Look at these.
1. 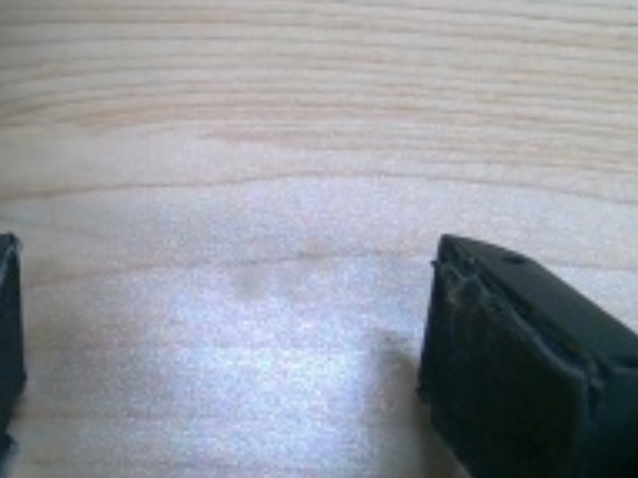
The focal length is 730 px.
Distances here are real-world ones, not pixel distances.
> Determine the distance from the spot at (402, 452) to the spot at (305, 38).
The segment joining the spot at (402, 452) and the spot at (305, 38) has a length of 8 centimeters.
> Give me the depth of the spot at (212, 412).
The image puts the spot at (212, 412) at a depth of 11 centimeters.
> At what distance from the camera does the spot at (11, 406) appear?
The z-distance from the camera to the spot at (11, 406) is 9 centimeters.
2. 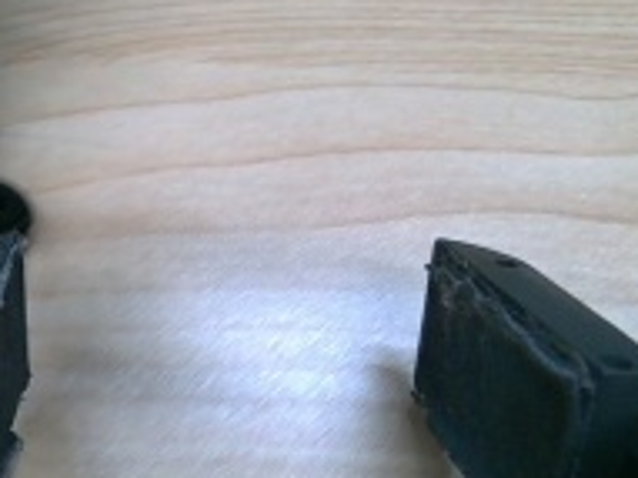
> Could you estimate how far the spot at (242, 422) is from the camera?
The estimated depth of the spot at (242, 422) from the camera is 11 centimeters.
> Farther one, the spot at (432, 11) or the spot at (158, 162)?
Measured from the camera, the farther of the spot at (432, 11) and the spot at (158, 162) is the spot at (432, 11).
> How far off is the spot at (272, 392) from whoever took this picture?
The spot at (272, 392) appears at a camera distance of 11 centimeters.
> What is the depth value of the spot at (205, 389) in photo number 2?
From where the picture was taken, the spot at (205, 389) in photo number 2 is about 11 centimeters away.
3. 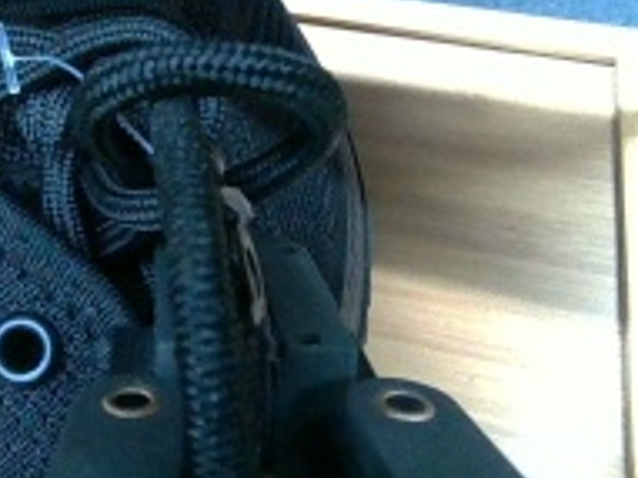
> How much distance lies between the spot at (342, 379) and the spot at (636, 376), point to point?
The Euclidean distance from the spot at (342, 379) to the spot at (636, 376) measures 17 centimeters.
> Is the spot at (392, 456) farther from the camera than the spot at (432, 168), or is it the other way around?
Between the spot at (392, 456) and the spot at (432, 168), the greater distance from the camera belongs to the spot at (432, 168).
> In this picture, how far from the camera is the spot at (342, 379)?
The spot at (342, 379) has a depth from the camera of 8 centimeters.
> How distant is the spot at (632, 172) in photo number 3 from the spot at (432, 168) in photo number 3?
The real-world distance between the spot at (432, 168) in photo number 3 and the spot at (632, 172) in photo number 3 is approximately 7 centimeters.
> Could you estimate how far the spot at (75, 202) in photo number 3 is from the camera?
Relative to the camera, the spot at (75, 202) in photo number 3 sits at a depth of 10 centimeters.
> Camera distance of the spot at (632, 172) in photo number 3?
Seen from the camera, the spot at (632, 172) in photo number 3 lies at a depth of 27 centimeters.
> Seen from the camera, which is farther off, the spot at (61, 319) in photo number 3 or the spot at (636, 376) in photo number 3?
Measured from the camera, the farther of the spot at (61, 319) in photo number 3 and the spot at (636, 376) in photo number 3 is the spot at (636, 376) in photo number 3.
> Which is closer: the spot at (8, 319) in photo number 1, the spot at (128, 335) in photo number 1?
Depth-wise, of the spot at (8, 319) in photo number 1 and the spot at (128, 335) in photo number 1, the nearer is the spot at (8, 319) in photo number 1.
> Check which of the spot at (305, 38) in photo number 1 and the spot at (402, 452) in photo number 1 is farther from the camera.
Measured from the camera, the farther of the spot at (305, 38) in photo number 1 and the spot at (402, 452) in photo number 1 is the spot at (305, 38) in photo number 1.
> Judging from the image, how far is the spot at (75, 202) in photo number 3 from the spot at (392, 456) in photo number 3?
distance from the spot at (75, 202) in photo number 3 to the spot at (392, 456) in photo number 3 is roughly 6 centimeters
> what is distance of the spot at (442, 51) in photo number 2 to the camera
The range from the camera to the spot at (442, 51) in photo number 2 is 16 centimeters.
